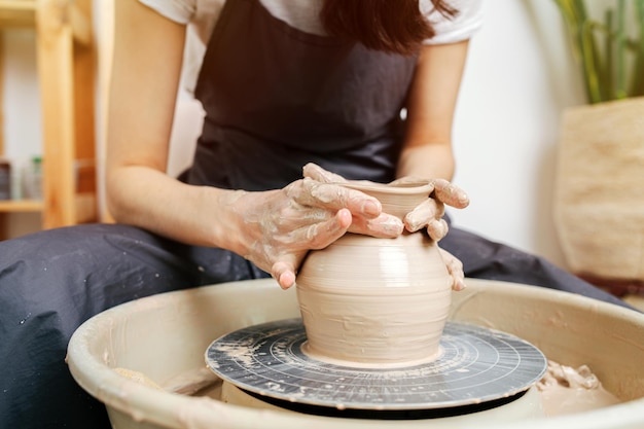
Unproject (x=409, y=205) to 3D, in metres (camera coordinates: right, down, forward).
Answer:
(0.11, -0.01, 0.77)

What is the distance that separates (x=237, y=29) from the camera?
3.97 ft

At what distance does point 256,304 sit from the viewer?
41.9 inches

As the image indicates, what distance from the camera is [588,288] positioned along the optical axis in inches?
44.0

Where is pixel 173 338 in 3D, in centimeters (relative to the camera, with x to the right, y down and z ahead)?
(-23, 19, 96)

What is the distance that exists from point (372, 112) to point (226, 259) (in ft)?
1.48

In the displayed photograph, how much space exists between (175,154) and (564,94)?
1425 millimetres

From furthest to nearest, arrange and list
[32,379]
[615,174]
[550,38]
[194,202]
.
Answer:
[550,38]
[615,174]
[194,202]
[32,379]

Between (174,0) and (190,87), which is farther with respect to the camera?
(190,87)

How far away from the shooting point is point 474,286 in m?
1.08

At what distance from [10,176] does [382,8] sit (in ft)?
5.63

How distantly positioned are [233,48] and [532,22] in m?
1.41

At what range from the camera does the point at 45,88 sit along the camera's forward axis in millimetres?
2066

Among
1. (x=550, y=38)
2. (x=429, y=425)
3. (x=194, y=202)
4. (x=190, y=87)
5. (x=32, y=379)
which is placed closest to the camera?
(x=429, y=425)

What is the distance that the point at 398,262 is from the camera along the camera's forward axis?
0.75 m

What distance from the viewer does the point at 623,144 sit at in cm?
188

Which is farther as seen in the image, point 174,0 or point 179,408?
point 174,0

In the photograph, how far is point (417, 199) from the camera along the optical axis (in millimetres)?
766

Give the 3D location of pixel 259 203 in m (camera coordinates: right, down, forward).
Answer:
(-0.08, -0.02, 0.84)

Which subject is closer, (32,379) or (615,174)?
(32,379)

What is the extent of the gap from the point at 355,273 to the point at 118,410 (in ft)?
1.00

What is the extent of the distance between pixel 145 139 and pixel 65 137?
1075 millimetres

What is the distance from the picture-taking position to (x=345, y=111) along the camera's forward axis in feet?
4.22
